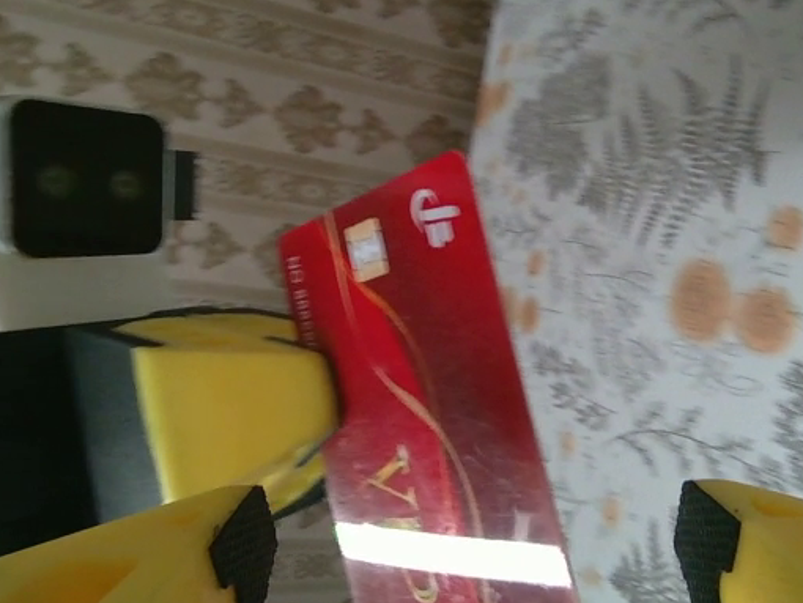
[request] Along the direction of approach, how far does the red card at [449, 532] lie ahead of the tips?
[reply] Approximately 0.9 centimetres.
